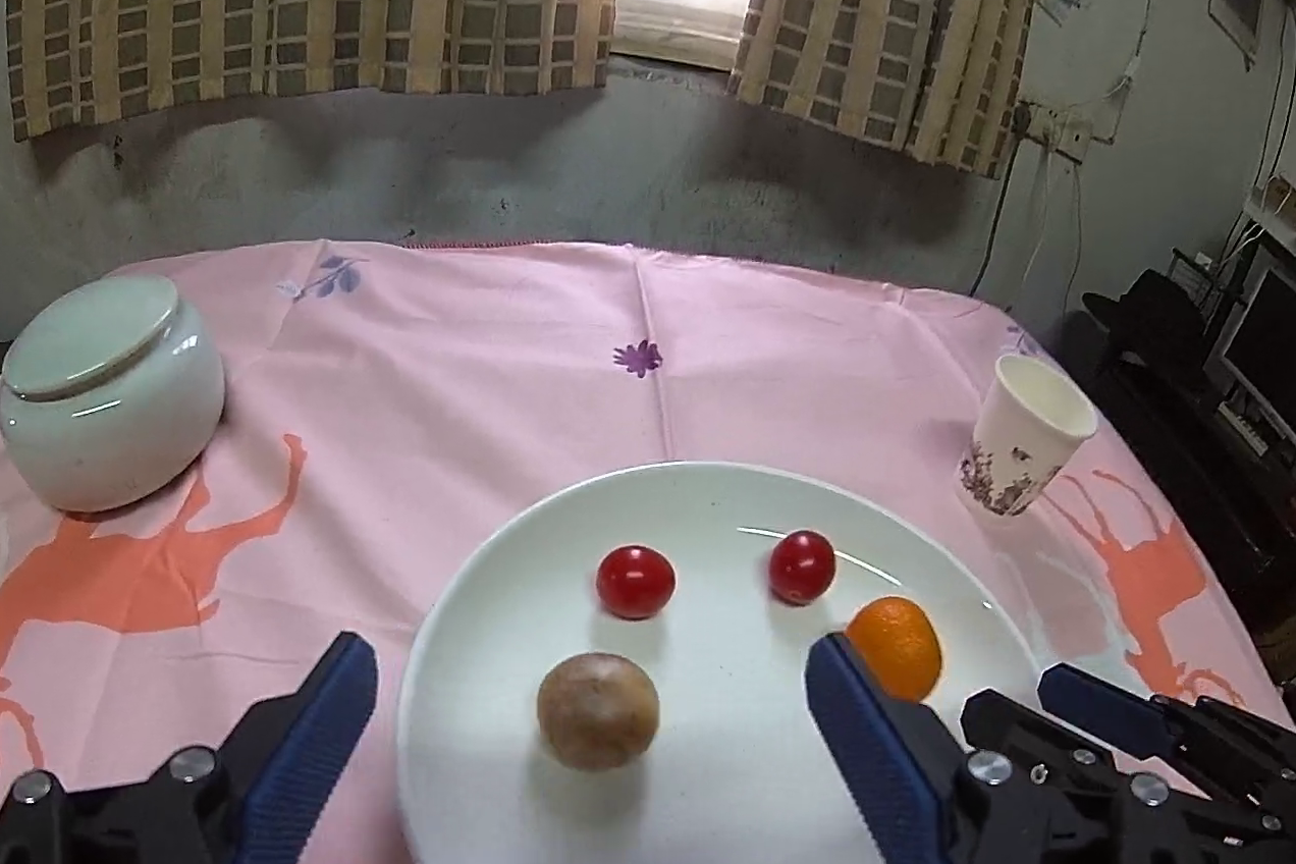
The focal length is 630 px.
Could you tell me whether the brown round fruit seen at [597, 702] would fit into a gap 0.08 m wide?
=> Yes
What's the distance to the brown round fruit seen at [597, 702] from the camera position, in m?
=> Estimated at 0.191 m.
